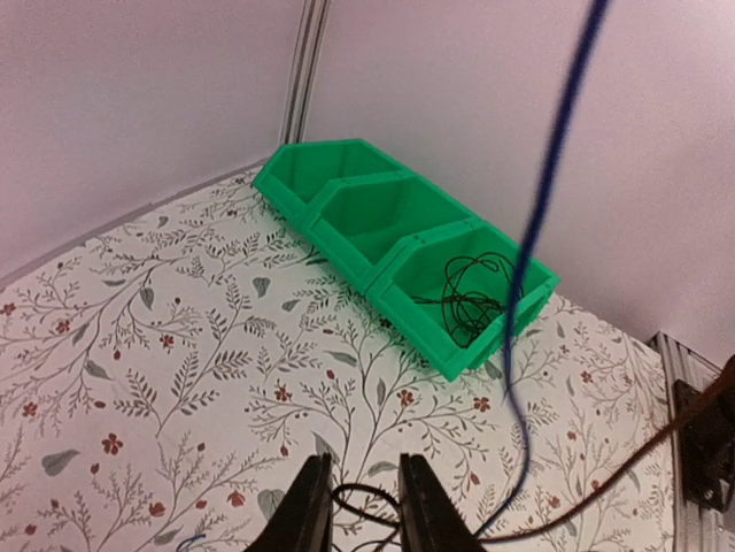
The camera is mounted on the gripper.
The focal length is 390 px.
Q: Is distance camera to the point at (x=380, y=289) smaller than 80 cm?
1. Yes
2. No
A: 1
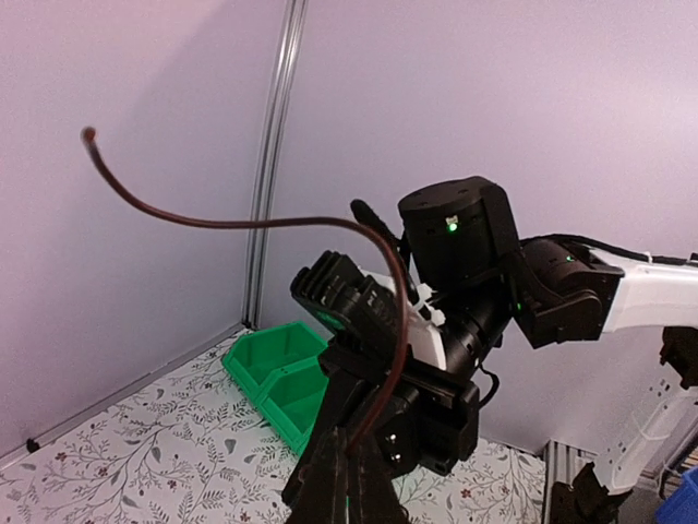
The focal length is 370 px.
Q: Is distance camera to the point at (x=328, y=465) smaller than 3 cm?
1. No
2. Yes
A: 1
